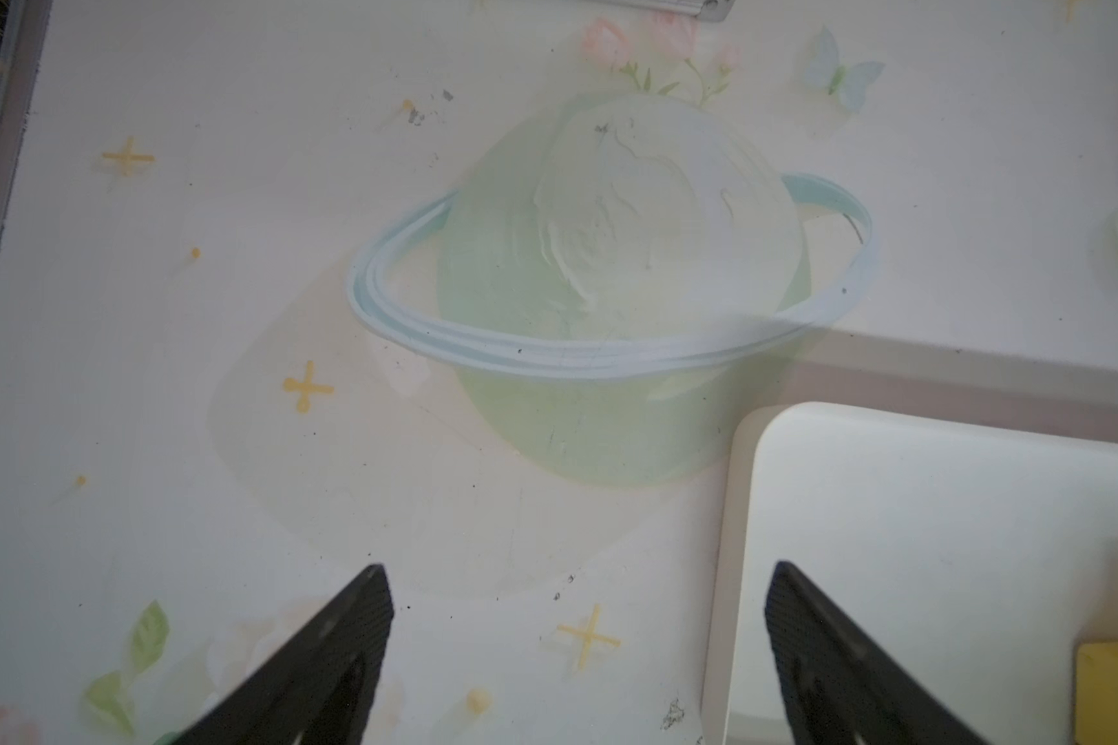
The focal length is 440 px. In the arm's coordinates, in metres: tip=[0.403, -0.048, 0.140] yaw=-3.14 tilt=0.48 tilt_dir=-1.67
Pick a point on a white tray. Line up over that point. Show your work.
White tray: at (979, 541)
Going straight down, the gripper lands at: (572, 451)
Gap right in the picture: about 0.221 m
Gap up in the picture: about -0.049 m
Picture right, in the arm's axes = (cos(yaw), sin(yaw)) = (cos(-3.14), sin(-3.14)) = (-1.000, -0.002)
Picture up, in the arm's axes = (-sin(yaw), cos(yaw)) = (0.002, -1.000)
Move = gap right * picture right + gap up * picture up = 0.221 * (-1.000, -0.002) + (-0.049) * (0.002, -1.000) = (-0.221, 0.049) m
Goal = tip + move = (0.403, -0.048) + (-0.221, 0.049) = (0.182, 0.001) m
Length of the move = sqrt((-0.221)^2 + 0.049^2) = 0.226 m
Lined up to begin with (within 0.02 m)? 0.226 >= 0.02, so no
